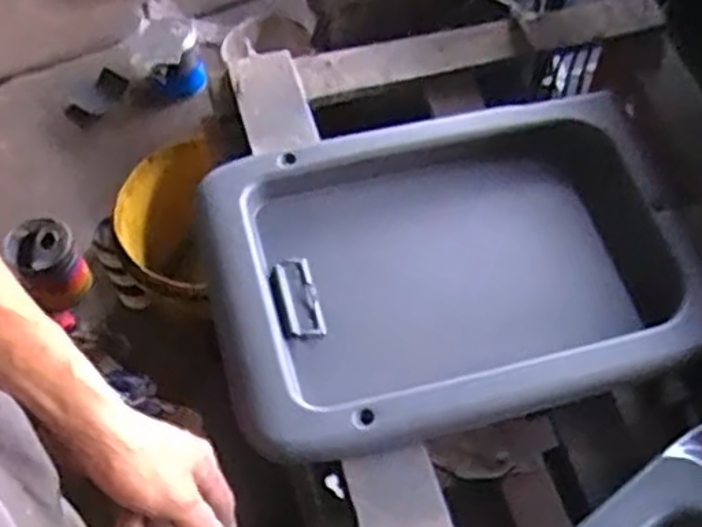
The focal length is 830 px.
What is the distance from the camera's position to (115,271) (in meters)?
1.277

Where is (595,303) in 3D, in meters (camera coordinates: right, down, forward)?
(0.201, 0.033, 0.661)

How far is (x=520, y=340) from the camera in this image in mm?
660

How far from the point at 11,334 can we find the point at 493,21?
61.3 cm

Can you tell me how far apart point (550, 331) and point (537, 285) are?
4.0cm

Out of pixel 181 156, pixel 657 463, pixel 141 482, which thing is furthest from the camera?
pixel 181 156

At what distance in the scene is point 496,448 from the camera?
2.935 ft

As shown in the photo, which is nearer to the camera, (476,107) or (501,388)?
(501,388)

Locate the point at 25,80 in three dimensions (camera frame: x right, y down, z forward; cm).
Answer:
(-60.5, -33.7, 164.7)

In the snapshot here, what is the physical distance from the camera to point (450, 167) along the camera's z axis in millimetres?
761

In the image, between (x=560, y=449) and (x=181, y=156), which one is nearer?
(x=560, y=449)

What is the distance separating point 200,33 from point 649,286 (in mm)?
1191

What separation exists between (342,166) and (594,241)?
232 millimetres

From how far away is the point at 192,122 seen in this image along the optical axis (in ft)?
5.291

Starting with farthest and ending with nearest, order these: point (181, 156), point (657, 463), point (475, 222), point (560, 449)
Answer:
point (181, 156) → point (560, 449) → point (475, 222) → point (657, 463)

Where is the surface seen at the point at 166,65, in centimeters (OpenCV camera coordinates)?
(-34.2, -36.8, 163.8)

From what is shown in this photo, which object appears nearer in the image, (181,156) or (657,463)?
(657,463)

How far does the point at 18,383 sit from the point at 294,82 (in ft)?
1.548

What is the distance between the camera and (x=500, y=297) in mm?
670

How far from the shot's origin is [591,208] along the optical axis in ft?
2.434

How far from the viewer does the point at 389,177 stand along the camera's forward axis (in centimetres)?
75.1

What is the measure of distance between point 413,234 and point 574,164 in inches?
6.59

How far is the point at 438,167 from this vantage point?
29.88 inches
